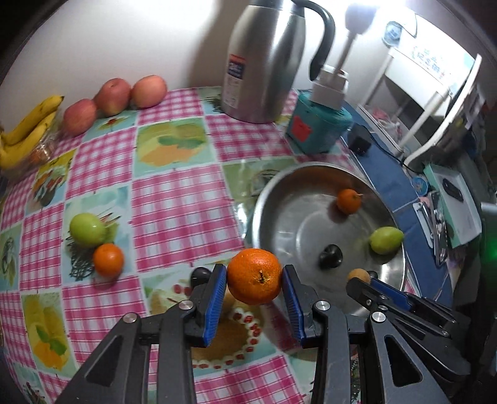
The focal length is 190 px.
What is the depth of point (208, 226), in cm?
21.2
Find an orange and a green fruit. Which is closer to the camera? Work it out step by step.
Orange: pixel (254, 271), depth ≈ 11.3 cm
Green fruit: pixel (385, 240), depth ≈ 21.6 cm
Comparison: 11.3 < 21.6
Answer: orange
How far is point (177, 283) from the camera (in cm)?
17.8
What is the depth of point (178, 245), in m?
0.195
